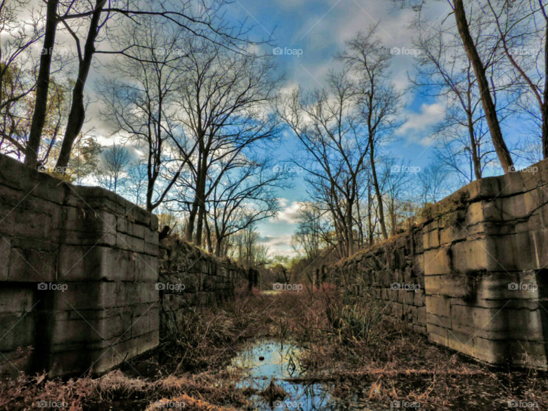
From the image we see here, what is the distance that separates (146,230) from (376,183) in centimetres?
1338

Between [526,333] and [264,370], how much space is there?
3.19 meters

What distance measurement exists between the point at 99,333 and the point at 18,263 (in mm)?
1188

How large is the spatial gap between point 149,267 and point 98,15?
645 cm

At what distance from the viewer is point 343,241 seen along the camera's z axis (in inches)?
1113

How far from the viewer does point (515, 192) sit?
418 cm

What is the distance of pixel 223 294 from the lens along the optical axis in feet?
37.0

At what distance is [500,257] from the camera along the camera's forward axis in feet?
13.8

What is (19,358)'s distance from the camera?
3204 mm

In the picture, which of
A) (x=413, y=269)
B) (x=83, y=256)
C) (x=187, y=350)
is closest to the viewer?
(x=83, y=256)

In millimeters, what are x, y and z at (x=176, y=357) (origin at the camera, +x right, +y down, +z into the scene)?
(-1380, 2141, 4691)

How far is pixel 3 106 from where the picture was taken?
32.1ft

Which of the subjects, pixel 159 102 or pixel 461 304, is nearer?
pixel 461 304

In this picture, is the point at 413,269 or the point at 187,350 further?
the point at 413,269

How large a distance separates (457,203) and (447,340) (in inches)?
82.8

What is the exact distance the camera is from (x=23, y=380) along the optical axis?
9.04ft

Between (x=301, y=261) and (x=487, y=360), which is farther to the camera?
(x=301, y=261)

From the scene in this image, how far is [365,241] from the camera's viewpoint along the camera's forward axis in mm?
32563

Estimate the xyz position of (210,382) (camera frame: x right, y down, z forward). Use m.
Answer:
(-0.67, 1.87, 3.51)

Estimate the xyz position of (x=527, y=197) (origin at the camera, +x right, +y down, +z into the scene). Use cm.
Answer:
(309, -9, 402)

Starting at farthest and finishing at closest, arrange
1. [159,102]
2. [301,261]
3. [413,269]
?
[301,261], [159,102], [413,269]

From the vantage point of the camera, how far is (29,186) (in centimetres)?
339

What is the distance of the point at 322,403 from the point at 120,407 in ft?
5.87
